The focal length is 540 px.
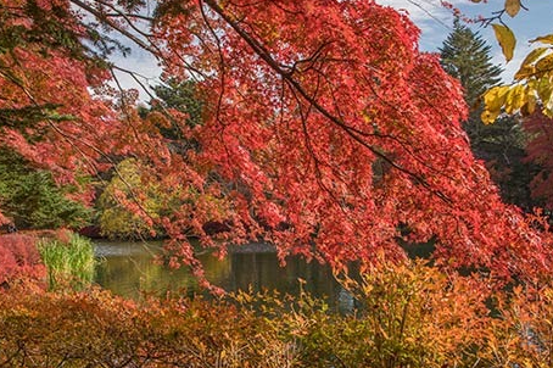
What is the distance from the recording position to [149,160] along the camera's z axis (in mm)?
5616

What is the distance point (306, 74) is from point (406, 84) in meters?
0.62

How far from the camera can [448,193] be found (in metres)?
3.09

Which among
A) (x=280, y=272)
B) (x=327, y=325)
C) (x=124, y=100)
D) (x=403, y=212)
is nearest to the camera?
(x=327, y=325)

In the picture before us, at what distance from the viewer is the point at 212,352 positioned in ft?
9.23

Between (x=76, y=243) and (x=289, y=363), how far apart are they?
13447 millimetres

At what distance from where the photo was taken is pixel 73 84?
602 cm

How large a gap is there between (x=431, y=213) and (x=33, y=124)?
2.43m

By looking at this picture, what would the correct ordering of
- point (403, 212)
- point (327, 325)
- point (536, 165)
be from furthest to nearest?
point (536, 165) > point (403, 212) > point (327, 325)

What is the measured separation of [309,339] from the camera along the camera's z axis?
2.75 m

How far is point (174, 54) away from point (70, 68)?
2.55m

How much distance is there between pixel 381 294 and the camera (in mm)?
2264

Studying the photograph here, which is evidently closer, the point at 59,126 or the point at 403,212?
the point at 403,212

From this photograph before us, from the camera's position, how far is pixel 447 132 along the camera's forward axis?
3.23m

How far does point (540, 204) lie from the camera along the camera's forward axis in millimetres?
24963

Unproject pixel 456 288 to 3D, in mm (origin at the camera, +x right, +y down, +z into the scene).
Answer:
(828, 480, 2418)

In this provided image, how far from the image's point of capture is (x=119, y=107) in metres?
5.79

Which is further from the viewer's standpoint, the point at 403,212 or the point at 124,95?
the point at 124,95

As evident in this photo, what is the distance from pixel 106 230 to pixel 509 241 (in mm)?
25172

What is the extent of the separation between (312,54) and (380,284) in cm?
151

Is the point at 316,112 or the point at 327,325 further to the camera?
the point at 316,112

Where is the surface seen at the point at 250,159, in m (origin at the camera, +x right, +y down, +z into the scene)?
(-0.20, -0.20, 4.28)

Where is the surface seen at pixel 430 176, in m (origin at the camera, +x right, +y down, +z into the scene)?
(0.91, -0.05, 3.10)
